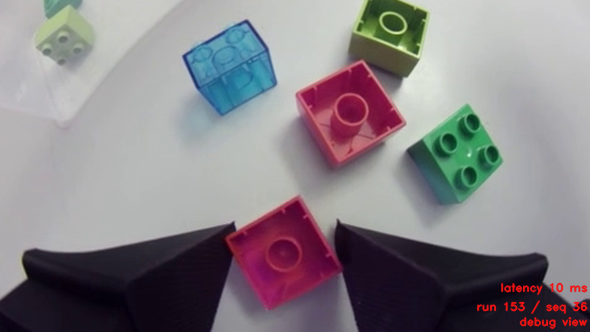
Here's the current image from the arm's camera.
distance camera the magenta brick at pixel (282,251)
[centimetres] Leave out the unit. 9.4
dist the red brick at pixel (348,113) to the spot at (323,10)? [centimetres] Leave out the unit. 6.9
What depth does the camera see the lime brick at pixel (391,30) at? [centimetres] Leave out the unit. 10.8
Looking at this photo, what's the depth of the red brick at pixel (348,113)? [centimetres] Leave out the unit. 10.9
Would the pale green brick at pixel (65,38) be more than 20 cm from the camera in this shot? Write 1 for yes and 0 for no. 0
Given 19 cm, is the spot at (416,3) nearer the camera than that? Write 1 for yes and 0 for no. 1
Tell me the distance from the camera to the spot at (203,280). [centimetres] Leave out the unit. 7.4
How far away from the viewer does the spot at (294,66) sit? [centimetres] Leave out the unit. 13.0
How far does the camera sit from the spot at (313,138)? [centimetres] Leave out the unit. 12.3
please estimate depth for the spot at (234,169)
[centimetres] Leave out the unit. 12.3
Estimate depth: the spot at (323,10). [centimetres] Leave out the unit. 13.4
